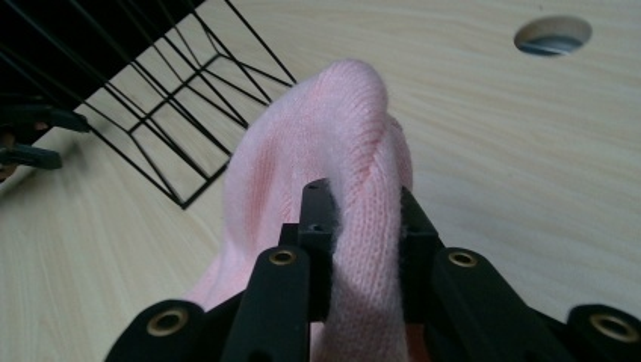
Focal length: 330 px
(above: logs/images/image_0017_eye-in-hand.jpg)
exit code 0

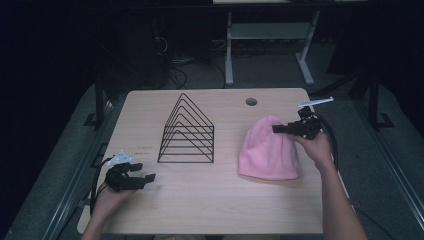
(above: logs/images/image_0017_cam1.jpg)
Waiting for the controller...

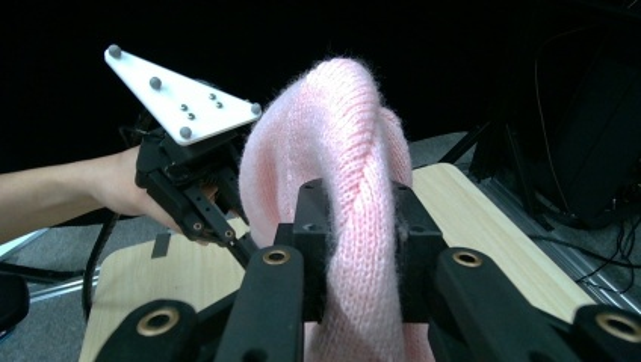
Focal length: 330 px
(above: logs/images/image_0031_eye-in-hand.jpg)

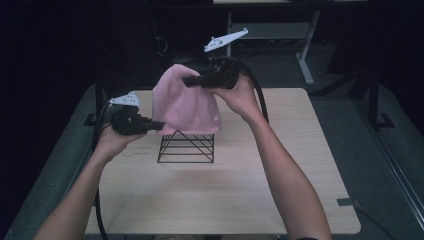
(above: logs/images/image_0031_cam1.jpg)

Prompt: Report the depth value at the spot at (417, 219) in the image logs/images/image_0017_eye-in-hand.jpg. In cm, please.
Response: 8.2 centimetres

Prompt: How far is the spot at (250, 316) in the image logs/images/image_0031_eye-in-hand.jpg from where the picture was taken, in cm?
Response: 5.5 centimetres

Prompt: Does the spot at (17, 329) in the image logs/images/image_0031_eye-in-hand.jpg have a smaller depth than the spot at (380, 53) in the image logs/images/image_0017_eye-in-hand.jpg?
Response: No

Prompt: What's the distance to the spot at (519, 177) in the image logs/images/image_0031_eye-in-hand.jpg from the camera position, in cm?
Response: 140.2 centimetres

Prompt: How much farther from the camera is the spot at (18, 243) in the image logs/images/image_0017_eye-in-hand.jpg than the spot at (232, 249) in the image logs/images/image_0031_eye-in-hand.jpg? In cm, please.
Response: 13.5 centimetres

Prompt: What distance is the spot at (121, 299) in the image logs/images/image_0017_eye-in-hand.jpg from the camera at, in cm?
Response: 26.6 centimetres

